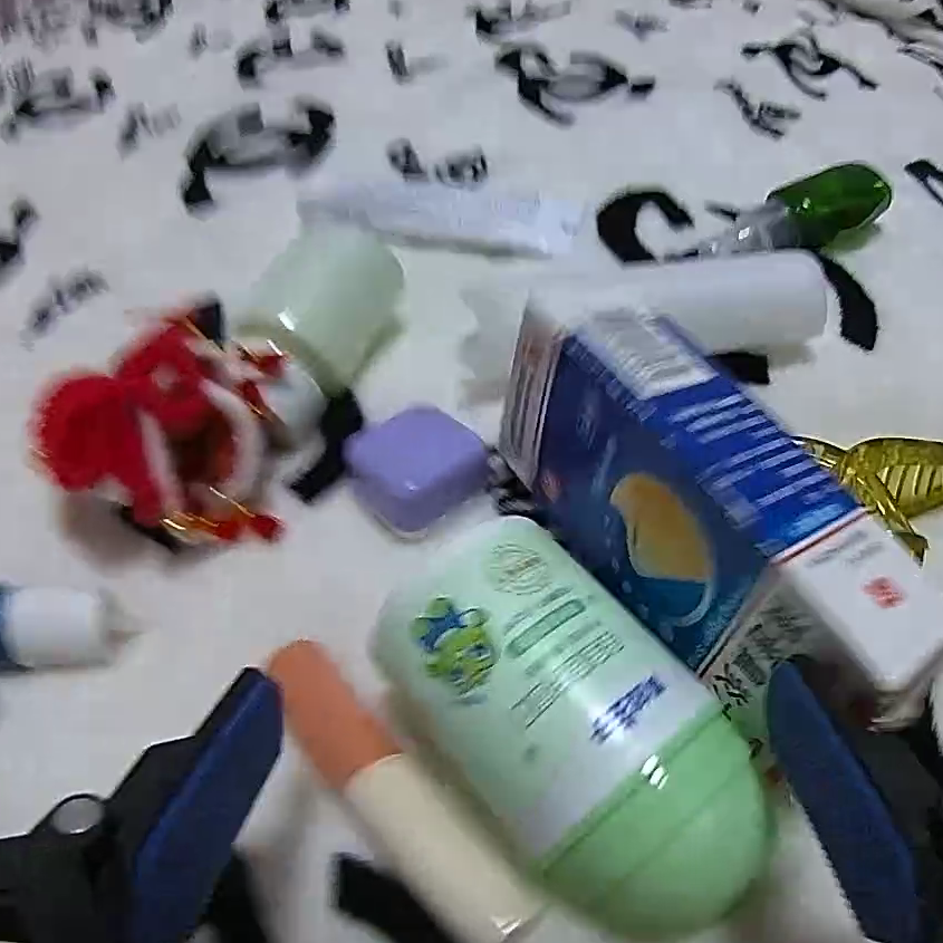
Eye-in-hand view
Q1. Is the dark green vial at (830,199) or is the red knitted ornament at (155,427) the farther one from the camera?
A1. the dark green vial

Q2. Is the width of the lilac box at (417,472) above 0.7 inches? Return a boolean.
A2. true

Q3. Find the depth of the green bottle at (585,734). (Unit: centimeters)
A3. ~10.9 centimeters

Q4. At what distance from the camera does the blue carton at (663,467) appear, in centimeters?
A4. ~13.2 centimeters

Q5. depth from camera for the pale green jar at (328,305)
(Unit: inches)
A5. ~7.9 inches

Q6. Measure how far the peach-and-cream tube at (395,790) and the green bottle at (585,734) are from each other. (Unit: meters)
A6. ~0.049 meters

